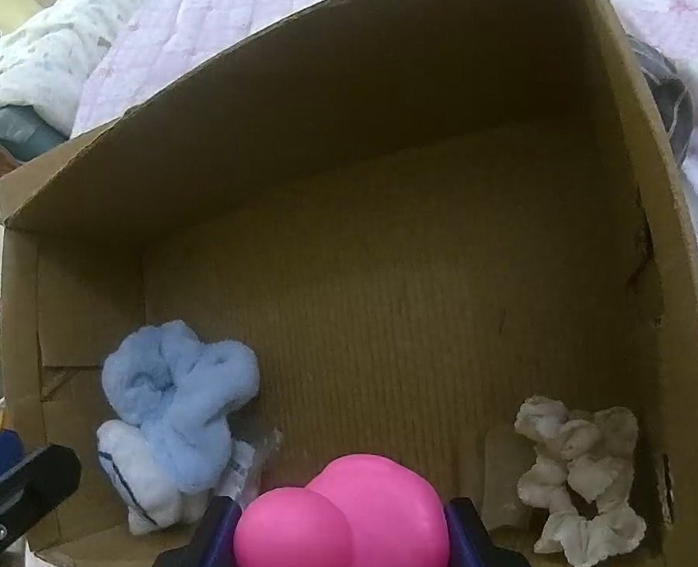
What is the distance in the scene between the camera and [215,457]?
20.6 cm

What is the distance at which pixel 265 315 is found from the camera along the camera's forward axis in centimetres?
24.4

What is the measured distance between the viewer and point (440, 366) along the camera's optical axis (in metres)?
0.196

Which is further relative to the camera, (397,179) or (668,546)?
(397,179)

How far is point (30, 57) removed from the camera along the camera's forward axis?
500mm

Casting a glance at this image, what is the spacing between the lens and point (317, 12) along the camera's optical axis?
0.126 metres

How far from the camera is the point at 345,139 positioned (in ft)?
0.681

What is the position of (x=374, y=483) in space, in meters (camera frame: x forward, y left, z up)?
(0.101, -0.006, -0.045)

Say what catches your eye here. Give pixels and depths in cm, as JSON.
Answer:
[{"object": "pink squishy toy", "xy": [347, 540], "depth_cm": 9.0}]

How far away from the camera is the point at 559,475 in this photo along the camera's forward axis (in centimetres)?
14.6

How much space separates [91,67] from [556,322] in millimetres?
691

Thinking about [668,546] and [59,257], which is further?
[59,257]

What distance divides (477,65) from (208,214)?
0.559 feet

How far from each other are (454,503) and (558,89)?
15.6cm

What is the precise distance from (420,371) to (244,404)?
0.278 feet

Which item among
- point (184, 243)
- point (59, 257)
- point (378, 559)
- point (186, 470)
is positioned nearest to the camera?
point (378, 559)

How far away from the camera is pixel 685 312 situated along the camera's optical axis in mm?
84

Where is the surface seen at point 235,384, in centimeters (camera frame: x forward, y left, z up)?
(21.4, 5.3, -4.6)
